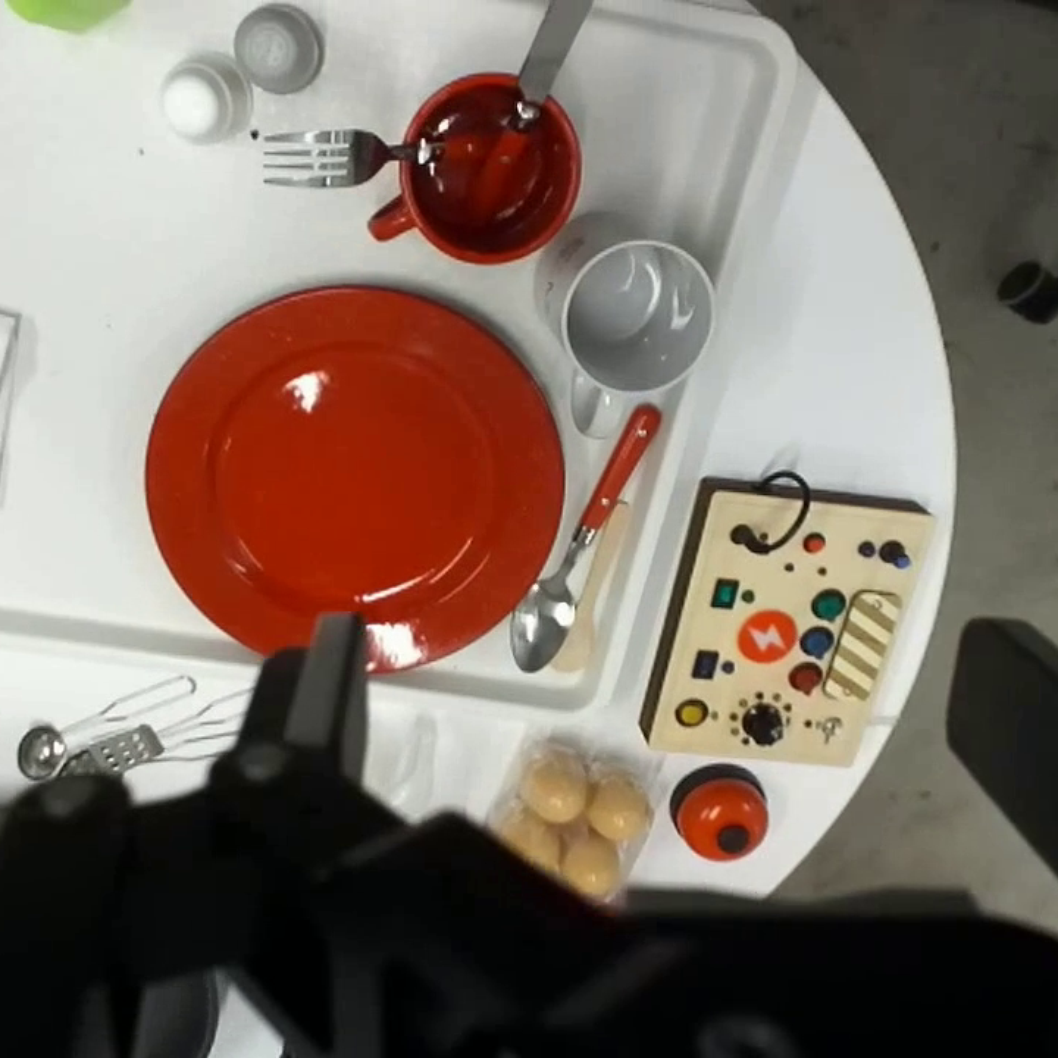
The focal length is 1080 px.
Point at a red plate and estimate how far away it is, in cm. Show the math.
Location: (356, 445)
Endpoints: (150, 443), (560, 509)
Span in pixels = √((560 − 150)² + (509 − 443)²) = 415 px
Actual span ≈ 25.2 cm
Depth = focal length × actual span ÷ span in pixels = 1080 × 25.2 ÷ 415 = 65.6 cm
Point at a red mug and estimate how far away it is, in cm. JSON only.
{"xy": [487, 200], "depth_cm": 57.7}
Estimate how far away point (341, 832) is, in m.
0.105
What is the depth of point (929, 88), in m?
1.300
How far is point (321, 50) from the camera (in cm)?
57.2
